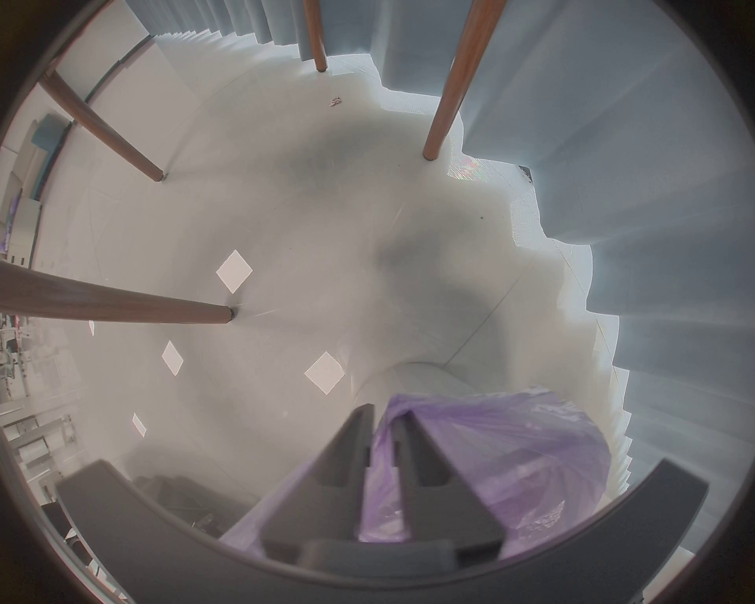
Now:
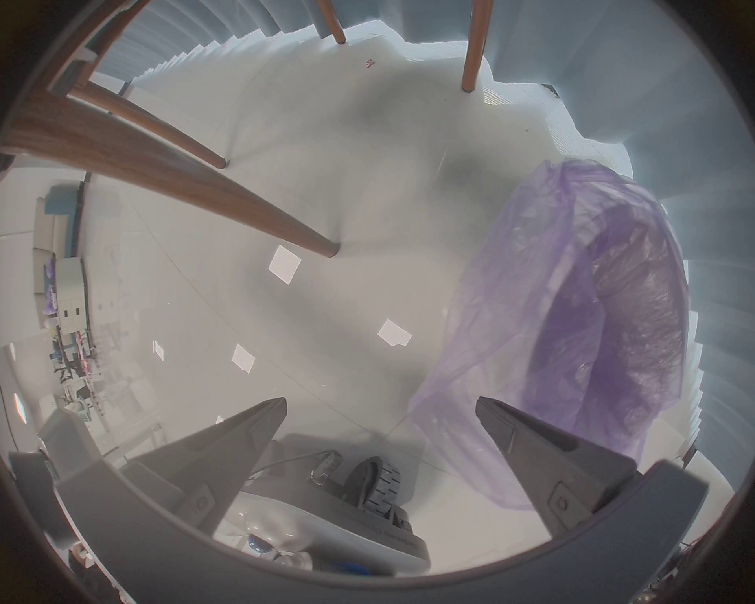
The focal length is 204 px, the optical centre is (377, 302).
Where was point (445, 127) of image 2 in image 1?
[388, 199]
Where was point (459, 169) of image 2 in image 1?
[388, 253]
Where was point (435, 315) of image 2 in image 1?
[326, 409]
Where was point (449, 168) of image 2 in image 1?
[376, 250]
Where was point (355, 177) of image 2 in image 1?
[271, 235]
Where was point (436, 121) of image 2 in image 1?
[380, 189]
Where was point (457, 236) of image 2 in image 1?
[365, 332]
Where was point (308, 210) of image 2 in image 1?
[217, 260]
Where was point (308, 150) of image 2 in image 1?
[237, 188]
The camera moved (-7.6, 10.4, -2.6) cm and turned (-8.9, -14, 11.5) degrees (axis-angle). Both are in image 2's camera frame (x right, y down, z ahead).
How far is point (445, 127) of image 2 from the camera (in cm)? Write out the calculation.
Same point in image 1: (388, 199)
Lens distortion: too large to triangulate
Estimated depth: about 29.0 cm
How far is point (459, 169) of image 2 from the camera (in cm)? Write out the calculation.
Same point in image 1: (388, 253)
Lens distortion: too large to triangulate
Estimated depth: about 30.0 cm
